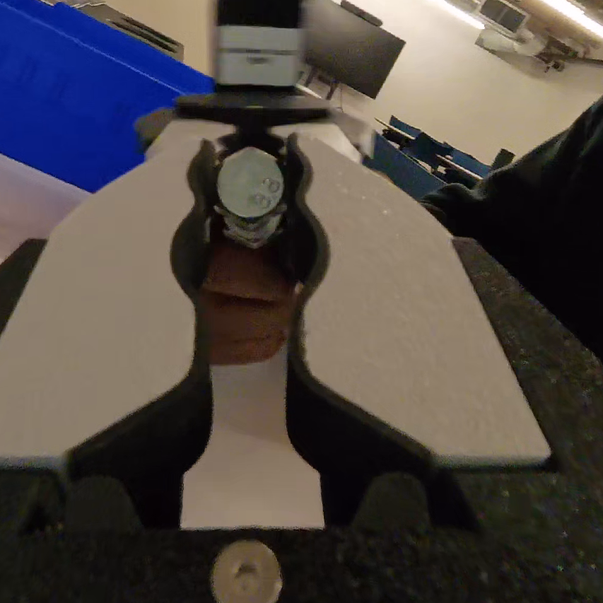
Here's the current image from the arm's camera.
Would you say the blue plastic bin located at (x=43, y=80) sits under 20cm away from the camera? No
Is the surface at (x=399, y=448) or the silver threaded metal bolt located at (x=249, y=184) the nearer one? The surface at (x=399, y=448)
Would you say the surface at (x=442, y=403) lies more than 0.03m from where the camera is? Yes
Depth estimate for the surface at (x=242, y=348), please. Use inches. 10.6in
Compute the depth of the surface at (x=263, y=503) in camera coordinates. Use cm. 23.9cm
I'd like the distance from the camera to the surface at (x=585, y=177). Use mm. 379mm
